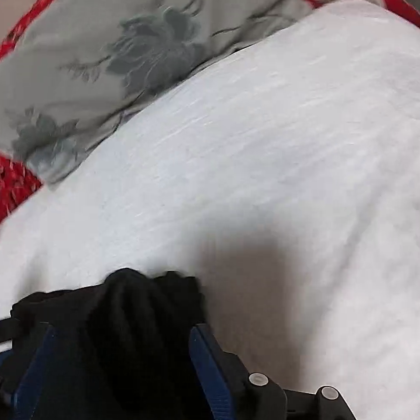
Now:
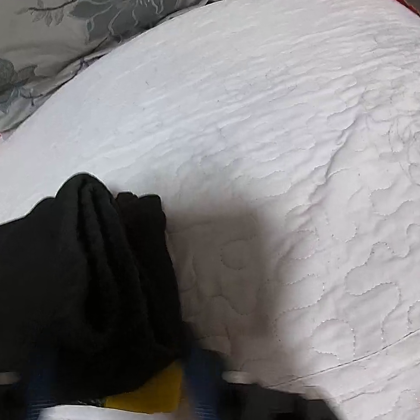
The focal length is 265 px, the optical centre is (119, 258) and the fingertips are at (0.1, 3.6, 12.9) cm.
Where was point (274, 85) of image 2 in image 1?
[305, 156]
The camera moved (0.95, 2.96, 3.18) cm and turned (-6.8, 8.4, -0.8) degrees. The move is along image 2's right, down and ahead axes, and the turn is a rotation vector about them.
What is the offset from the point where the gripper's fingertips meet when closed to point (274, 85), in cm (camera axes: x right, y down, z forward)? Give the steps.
In image 1: (305, 156)
Lens distortion: too large to triangulate
Estimated depth ≈ 14.1 cm
Right of the camera ≈ 11.6 cm
Down from the camera ≈ -12.9 cm
From the fingertips = (right, down, depth) - fingertips = (11.6, -12.9, 14.1) - (0.1, 3.6, 12.9) = (11.5, -16.5, 1.2) cm
If I closed now, would that point be between the fingertips? no
